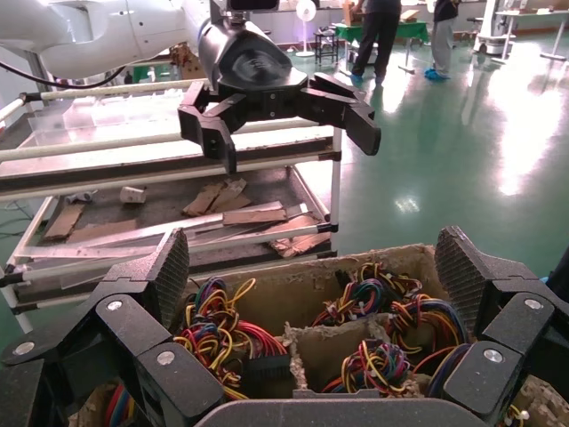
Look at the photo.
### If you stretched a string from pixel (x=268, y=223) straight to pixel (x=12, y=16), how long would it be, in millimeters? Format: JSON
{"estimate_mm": 983}

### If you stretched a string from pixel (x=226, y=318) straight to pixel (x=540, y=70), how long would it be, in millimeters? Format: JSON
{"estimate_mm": 5591}

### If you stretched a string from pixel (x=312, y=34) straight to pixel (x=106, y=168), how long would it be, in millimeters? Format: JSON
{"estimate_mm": 5310}

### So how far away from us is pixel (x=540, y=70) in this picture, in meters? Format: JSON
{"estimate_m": 4.634}

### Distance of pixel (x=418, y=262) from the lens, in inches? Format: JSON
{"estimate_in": 18.4}

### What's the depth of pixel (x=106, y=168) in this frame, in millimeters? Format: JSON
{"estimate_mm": 1005}

